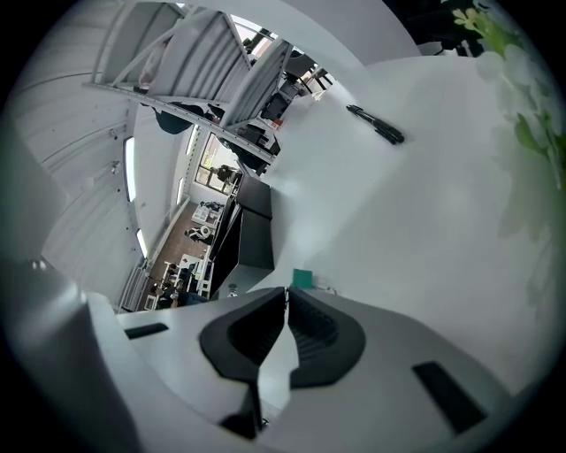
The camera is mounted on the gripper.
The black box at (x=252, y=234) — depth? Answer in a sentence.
The distance between the lens and the black box at (x=252, y=234) is 8.5 in.
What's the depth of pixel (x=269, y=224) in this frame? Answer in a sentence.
The distance from the camera to pixel (x=269, y=224) is 10.3 in.
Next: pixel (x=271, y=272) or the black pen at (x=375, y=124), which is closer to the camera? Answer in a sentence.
Of the black pen at (x=375, y=124) and pixel (x=271, y=272), the one nearer the lens is the black pen at (x=375, y=124).
